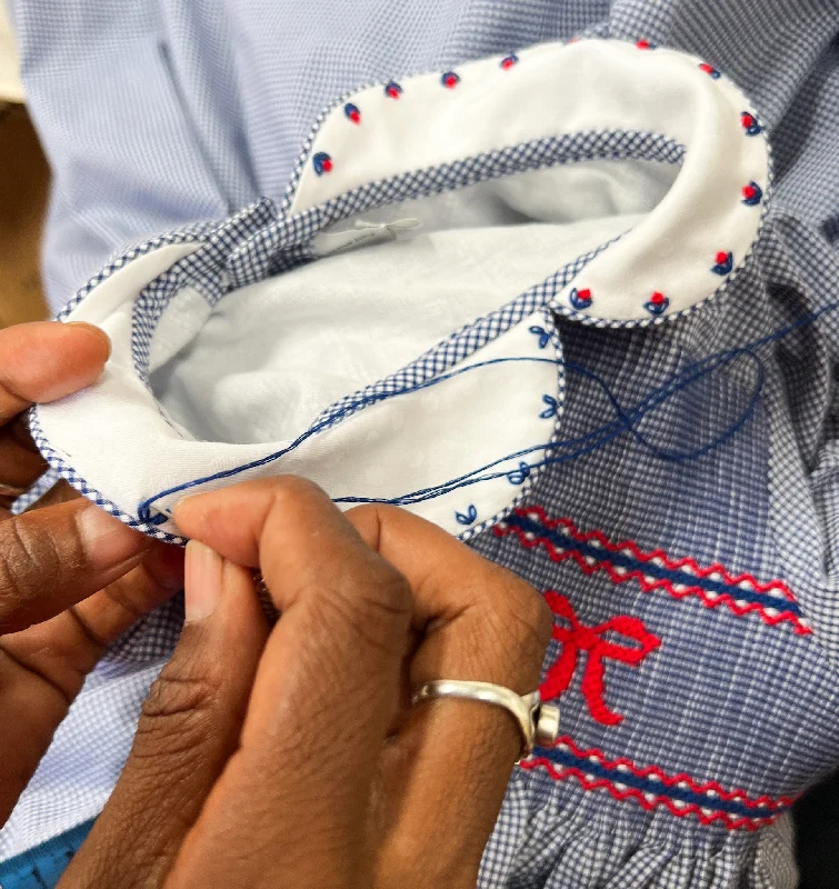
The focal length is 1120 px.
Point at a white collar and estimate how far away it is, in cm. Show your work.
Pixel: (488, 323)
Edge pixels: (60, 468), (755, 118)
Apparent span = √((755 - 60)² + (468 - 118)²) = 778 px
Actual span ≈ 14.7 cm
Distance from the camera = focal length · actual span / apparent span = 1120 · 14.7 / 778 = 21.2 cm
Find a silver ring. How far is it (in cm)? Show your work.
Pixel: (507, 699)
Edge pixels: (426, 682), (558, 728)
Apparent span = √((558 - 426)² + (728 - 682)²) = 140 px
Actual span ≈ 2.3 cm
Distance from the camera = focal length · actual span / apparent span = 1120 · 2.3 / 140 = 18.4 cm
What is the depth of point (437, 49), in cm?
24.4
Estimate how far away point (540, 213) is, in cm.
24.6
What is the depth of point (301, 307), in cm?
22.9
